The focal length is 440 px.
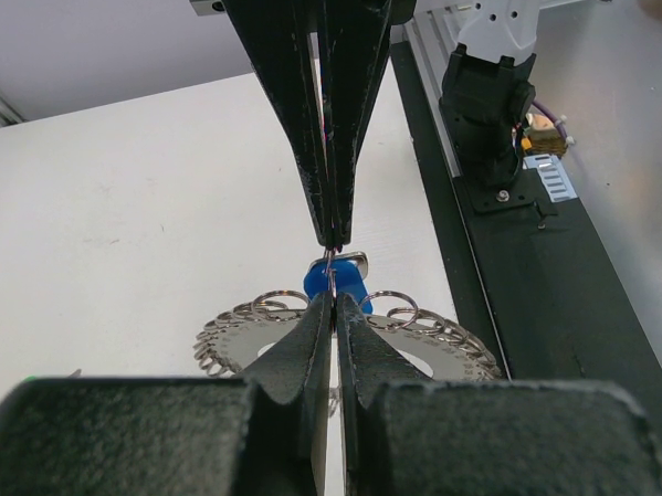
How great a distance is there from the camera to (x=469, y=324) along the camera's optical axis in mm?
442

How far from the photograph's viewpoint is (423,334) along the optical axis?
7.24 inches

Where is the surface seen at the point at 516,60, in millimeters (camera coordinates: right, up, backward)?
(171, 173, -395)

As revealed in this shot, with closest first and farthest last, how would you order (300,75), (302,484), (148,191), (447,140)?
(302,484)
(300,75)
(447,140)
(148,191)

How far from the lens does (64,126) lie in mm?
730

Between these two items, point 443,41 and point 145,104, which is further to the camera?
point 145,104

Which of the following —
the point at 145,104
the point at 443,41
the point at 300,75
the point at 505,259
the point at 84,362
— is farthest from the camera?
the point at 145,104

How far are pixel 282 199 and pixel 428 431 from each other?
545 millimetres

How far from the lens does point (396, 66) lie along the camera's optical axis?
2.169ft

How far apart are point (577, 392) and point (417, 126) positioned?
0.595 m

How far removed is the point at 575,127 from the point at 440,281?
27.3 centimetres

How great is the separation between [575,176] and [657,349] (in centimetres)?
21.0

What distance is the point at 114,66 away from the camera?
74.1 centimetres

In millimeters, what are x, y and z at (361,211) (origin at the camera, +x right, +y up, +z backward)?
(38, 45, -536)

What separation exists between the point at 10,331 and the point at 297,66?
23.44 inches

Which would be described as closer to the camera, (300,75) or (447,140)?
(300,75)

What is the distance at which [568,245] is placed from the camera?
1.499 feet

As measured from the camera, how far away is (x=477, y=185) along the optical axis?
1.680ft

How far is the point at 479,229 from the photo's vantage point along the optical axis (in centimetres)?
48.8

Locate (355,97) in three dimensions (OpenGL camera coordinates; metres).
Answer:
(0.007, 0.041, -0.119)

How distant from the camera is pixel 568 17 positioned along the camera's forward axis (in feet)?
2.098

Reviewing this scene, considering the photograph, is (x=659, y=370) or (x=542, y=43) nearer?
(x=659, y=370)

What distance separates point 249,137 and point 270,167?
0.072 m
